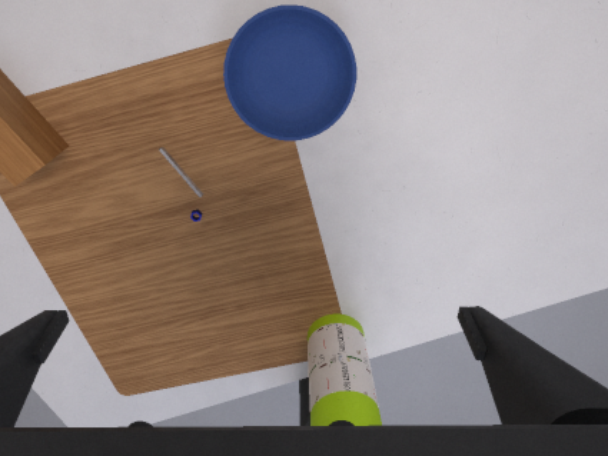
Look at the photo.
Query: Along the viewing direction, how far away is the bowl located at (289, 72)? (in mm)
Result: 380
Query: Compared with the spot at (39, 213), is the spot at (67, 355) closer to the camera?
Result: No.
Query: Camera-to-bottle located at (341, 373) range? (in mm)
Result: 433
